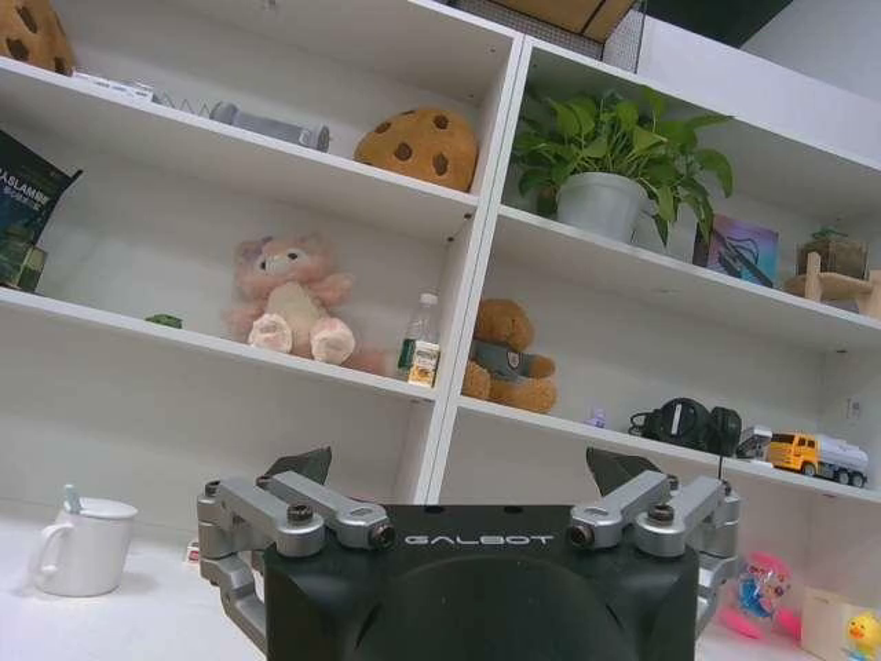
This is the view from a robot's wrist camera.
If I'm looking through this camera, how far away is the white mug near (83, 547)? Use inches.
Around 24.9 in.
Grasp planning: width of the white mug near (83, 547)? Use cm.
Somewhere near 9.9 cm.
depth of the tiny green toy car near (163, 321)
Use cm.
It's about 87.6 cm away.
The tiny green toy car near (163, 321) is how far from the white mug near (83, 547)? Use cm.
It comes to 36.7 cm.
